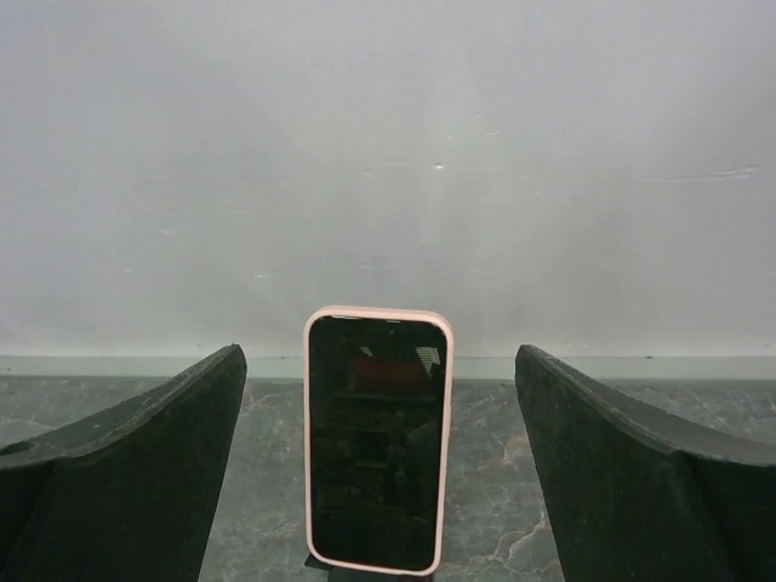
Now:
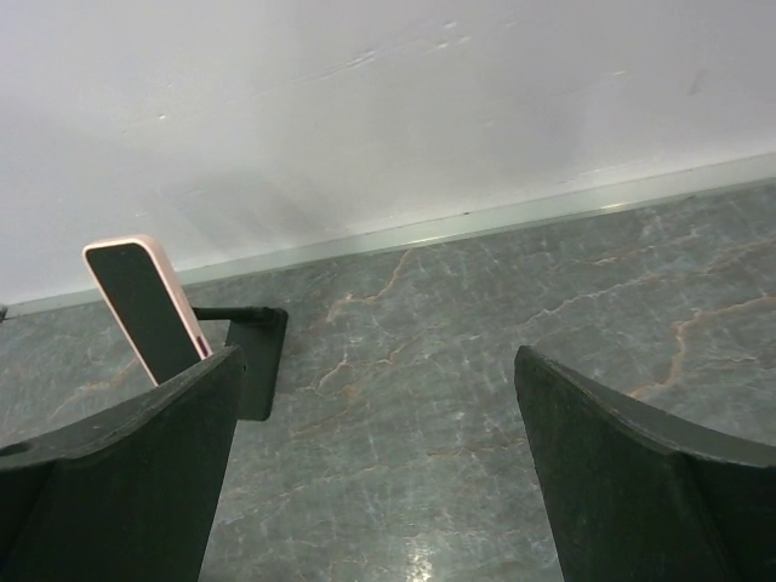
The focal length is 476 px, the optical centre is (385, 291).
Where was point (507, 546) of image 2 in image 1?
out of view
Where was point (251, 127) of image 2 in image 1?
[533, 210]
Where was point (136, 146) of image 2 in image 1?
[362, 191]
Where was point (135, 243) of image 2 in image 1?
[428, 321]
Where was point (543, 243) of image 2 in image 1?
[771, 405]
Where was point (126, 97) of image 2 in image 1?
[420, 130]
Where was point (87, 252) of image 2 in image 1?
[321, 319]
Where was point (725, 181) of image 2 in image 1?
out of view
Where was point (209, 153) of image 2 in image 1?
[446, 225]
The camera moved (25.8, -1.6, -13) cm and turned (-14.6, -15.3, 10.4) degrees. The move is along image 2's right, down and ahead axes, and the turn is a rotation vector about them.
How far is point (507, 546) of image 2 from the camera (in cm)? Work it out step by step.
Same point in image 1: out of view, so can't triangulate
Estimated depth ≈ 33.3 cm
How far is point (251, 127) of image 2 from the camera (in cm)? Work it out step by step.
Same point in image 1: (533, 210)
Lens distortion: small
Corrected for the turn = (533, 210) rotated by (14.6, 15.3, -10.4) degrees = (678, 9)
Disparity in x = 678 - 251 = 427 px
Pixels from centre = 678 - 385 = 293 px
Depth = (focal length * move right - pixels from centre * move ahead) / disparity = (476 * 25.8 - 293 * (-13)) / 427 = (12280.8 - (-3809)) / 427 = 16089.8 / 427 = 37.7 cm
